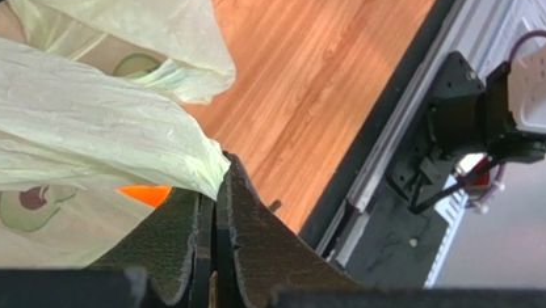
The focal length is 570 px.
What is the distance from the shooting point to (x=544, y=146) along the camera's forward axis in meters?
0.529

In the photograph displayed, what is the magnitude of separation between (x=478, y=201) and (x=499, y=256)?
2.83 inches

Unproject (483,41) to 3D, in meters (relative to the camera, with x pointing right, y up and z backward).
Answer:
(0.259, 0.141, -0.718)

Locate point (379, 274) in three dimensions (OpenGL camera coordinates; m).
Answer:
(0.099, -0.113, -0.564)

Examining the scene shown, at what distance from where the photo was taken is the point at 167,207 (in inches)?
4.12

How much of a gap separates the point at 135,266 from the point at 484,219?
655 mm

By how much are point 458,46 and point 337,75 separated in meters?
0.206

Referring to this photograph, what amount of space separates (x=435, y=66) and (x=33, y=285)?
2.165 feet

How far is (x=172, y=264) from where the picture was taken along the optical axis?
79 mm

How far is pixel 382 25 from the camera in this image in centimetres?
61.2

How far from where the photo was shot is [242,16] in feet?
1.635

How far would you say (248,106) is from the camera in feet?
1.619

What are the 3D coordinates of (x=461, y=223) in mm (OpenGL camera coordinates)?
(203, -74, -650)

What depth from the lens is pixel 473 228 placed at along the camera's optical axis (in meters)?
0.662

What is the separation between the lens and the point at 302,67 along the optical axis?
0.536 meters

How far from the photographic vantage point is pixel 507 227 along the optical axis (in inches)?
27.64
